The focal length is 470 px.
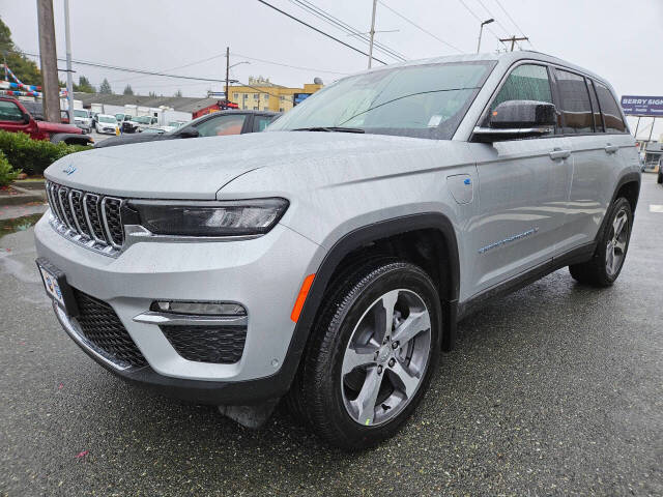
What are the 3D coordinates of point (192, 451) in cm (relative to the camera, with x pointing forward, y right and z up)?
(193, -57, -84)

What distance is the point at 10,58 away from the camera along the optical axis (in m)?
70.8

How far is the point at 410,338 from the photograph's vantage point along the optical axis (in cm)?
200

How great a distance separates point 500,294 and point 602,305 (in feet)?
5.79

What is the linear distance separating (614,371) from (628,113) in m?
59.8

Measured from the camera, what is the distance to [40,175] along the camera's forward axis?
9.46 metres

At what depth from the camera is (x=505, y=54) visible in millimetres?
2688

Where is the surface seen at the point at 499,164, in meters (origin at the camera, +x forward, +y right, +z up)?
(2.37, 0.85, 0.43)

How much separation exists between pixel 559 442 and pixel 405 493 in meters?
0.79

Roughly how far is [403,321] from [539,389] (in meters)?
1.03

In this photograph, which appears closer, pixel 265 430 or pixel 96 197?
pixel 96 197

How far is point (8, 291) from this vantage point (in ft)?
12.0

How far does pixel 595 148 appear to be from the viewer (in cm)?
337

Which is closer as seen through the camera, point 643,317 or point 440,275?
point 440,275

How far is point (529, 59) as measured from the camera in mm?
2836

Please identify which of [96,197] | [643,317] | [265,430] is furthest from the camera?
[643,317]

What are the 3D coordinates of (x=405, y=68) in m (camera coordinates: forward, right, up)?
(2.91, 0.46, 1.12)

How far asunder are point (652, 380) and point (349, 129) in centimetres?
220

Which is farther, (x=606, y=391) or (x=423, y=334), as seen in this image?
(x=606, y=391)

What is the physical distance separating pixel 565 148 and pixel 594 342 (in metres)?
1.30

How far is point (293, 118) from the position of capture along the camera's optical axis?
3.08 metres

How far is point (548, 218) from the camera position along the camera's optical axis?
9.44 feet

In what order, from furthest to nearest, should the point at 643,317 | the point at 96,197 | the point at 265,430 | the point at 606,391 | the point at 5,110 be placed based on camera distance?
the point at 5,110, the point at 643,317, the point at 606,391, the point at 265,430, the point at 96,197
